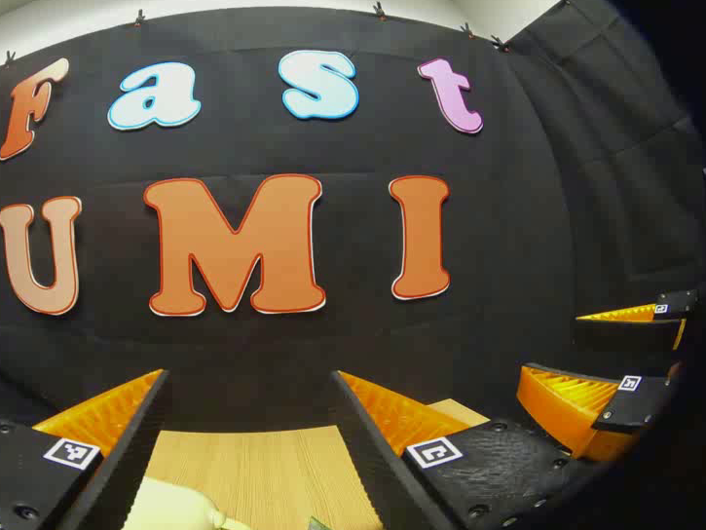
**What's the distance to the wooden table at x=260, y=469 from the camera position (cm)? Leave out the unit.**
50.5

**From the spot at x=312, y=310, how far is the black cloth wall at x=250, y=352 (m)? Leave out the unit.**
0.173

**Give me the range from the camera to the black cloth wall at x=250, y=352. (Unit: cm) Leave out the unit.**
63.5

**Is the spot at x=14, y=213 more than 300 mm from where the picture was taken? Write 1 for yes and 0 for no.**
1

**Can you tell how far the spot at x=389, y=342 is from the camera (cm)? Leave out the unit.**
73.7

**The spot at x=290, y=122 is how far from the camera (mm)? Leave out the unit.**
626

